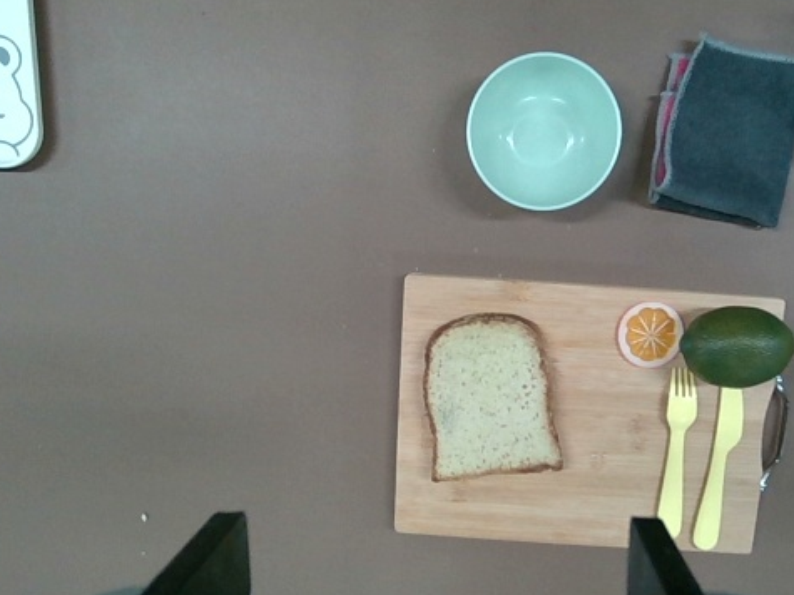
On which side should I place a label so it sits over the wooden cutting board located at 607,401, left or right? right
If the wooden cutting board located at 607,401 slid sideways at a constant speed, which way, right or left, would get it out of the photo later? left
